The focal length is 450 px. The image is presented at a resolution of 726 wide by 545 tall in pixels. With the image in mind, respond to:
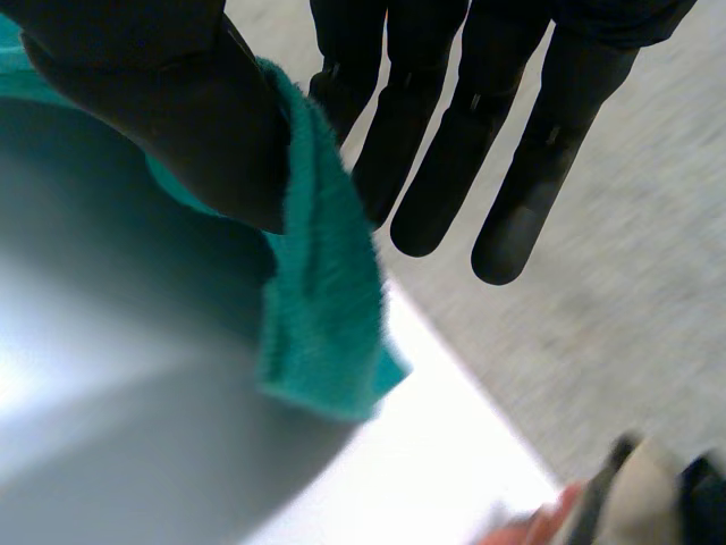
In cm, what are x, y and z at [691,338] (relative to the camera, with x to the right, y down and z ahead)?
(32.4, 6.8, 43.1)

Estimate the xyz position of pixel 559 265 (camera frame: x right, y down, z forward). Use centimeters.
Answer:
(21.9, -0.4, 48.6)

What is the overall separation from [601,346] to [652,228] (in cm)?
13.1

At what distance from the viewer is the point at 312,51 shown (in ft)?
2.05

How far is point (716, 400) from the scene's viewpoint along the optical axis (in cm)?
42.6

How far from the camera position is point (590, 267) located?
470 mm

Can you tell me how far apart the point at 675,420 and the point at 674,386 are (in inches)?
1.37

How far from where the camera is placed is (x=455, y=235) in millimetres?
553

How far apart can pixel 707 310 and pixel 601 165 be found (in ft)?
0.56

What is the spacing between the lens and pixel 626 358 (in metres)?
0.46

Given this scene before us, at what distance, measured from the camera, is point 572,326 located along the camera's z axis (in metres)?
0.48

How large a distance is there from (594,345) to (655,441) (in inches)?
4.30

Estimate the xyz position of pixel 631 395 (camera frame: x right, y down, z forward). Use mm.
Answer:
(283, 132, 460)

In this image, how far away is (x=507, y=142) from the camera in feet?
1.67

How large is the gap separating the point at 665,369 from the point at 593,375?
6.5cm

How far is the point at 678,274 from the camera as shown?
1.418 feet

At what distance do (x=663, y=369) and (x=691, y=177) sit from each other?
19.0cm

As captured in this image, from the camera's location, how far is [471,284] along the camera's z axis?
1.793 ft
